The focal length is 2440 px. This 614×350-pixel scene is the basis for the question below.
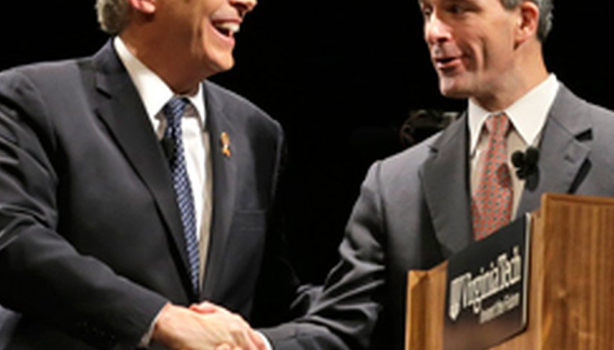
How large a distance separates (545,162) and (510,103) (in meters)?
0.42

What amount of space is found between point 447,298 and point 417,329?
0.27 meters

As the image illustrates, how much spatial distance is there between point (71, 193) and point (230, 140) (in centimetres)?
69

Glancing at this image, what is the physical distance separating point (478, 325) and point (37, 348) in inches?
65.4

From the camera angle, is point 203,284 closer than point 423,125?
Yes

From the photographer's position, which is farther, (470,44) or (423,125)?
(423,125)

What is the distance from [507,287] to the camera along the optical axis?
12.4 ft

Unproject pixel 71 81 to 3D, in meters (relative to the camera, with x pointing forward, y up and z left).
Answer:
(5.79, 0.22, 0.56)

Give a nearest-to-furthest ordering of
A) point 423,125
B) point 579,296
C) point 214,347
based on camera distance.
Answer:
point 579,296, point 214,347, point 423,125

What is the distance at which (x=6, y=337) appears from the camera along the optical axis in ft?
17.8

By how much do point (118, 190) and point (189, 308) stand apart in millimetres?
315

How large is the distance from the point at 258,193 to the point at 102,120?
533mm

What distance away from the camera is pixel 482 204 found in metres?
5.17

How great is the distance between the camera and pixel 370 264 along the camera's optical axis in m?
5.56

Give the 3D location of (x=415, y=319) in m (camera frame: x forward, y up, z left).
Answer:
(4.51, -0.27, -0.20)

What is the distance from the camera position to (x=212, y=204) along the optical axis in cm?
577

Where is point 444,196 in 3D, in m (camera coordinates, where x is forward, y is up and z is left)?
(5.31, -0.05, -0.30)

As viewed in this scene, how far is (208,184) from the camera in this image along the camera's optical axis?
232 inches

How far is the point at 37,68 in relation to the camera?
228 inches

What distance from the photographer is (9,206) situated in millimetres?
5294

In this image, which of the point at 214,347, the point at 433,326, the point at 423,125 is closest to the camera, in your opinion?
the point at 433,326

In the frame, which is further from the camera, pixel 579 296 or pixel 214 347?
pixel 214 347

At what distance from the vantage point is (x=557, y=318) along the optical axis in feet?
11.7
